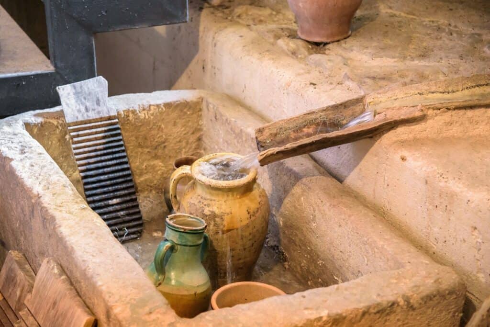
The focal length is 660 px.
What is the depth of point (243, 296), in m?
2.479
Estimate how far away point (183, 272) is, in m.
2.391
